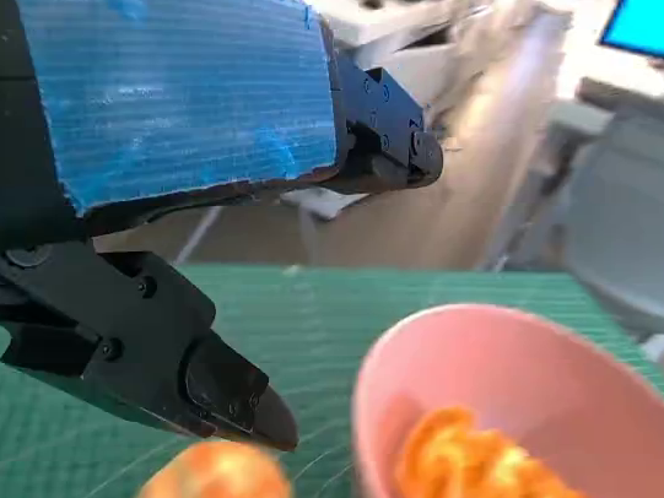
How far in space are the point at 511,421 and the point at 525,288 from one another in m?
0.220

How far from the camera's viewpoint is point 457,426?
0.267m

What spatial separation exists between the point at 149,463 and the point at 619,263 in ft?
3.288

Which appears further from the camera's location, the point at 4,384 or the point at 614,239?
the point at 614,239

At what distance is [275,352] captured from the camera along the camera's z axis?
1.207ft

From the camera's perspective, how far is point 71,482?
260mm

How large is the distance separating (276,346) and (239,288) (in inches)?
2.76

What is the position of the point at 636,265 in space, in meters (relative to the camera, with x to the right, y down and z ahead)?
(0.624, 0.034, 0.971)

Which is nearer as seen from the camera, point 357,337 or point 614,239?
point 357,337

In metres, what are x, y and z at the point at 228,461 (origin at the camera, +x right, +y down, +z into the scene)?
(-0.052, 0.107, 0.242)

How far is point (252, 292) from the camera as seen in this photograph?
41.8 centimetres

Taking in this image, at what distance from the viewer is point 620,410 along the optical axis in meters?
0.291

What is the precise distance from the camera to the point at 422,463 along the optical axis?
0.826ft

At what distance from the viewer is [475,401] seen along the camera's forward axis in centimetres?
32.5

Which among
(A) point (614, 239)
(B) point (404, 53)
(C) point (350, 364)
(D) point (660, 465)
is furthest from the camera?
(B) point (404, 53)

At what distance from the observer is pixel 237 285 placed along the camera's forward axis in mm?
421

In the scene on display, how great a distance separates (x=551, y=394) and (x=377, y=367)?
14.3cm

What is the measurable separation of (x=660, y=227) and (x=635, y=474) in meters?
0.799

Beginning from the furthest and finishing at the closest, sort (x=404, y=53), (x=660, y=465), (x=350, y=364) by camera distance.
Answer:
1. (x=404, y=53)
2. (x=350, y=364)
3. (x=660, y=465)

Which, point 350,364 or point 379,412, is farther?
point 350,364

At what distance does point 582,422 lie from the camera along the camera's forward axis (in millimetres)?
307

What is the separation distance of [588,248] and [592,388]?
0.796m

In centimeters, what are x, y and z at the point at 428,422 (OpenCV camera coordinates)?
(5.5, 9.8, 27.0)
